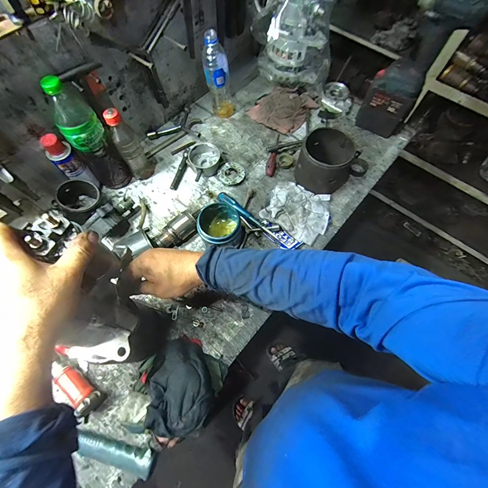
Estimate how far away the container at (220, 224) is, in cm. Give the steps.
Opposite edges: (196, 226), (242, 226)
Real size ≈ 10.2 cm
Apparent size = 242 − 196 = 46 px
Focal length ≈ 260 px
Distance from the camera = focal length × real size ÷ apparent size = 260 × 10.2 ÷ 46 = 57.7 cm
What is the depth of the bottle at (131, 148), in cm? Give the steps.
Opposite edges: (106, 109), (148, 178)
Real size ≈ 19.2 cm
Apparent size = √((148 − 106)² + (178 − 109)²) = 81 px
Distance from the camera = focal length × real size ÷ apparent size = 260 × 19.2 ÷ 81 = 61.6 cm
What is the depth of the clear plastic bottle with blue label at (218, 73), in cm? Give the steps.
Opposite edges: (210, 28), (223, 118)
Real size ≈ 24.2 cm
Apparent size = √((223 − 210)² + (118 − 28)²) = 91 px
Distance from the camera = focal length × real size ÷ apparent size = 260 × 24.2 ÷ 91 = 69.1 cm
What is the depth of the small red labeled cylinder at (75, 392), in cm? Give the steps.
Opposite edges: (54, 363), (99, 406)
Real size ≈ 11.8 cm
Apparent size = √((99 − 54)² + (406 − 363)²) = 62 px
Distance from the camera = focal length × real size ÷ apparent size = 260 × 11.8 ÷ 62 = 49.5 cm
